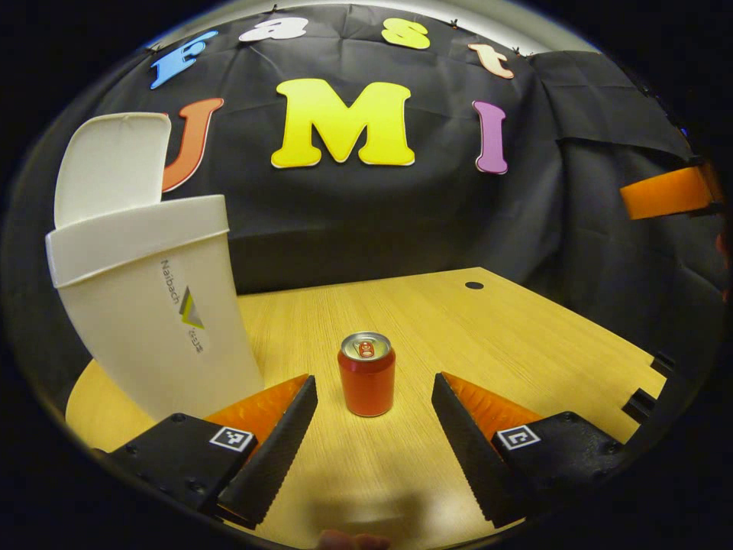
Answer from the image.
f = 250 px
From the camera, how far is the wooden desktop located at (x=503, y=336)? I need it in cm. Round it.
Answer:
39 cm
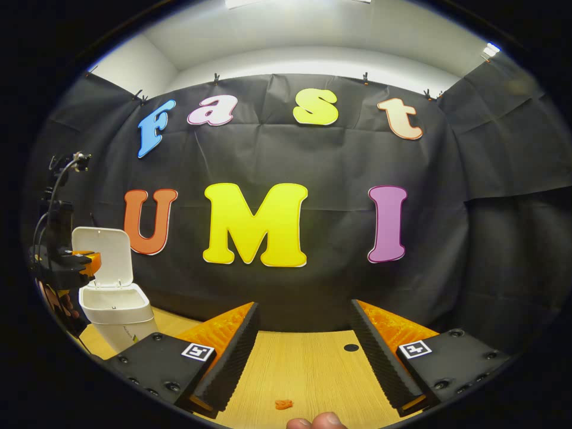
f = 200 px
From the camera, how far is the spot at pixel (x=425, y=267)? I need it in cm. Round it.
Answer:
57 cm
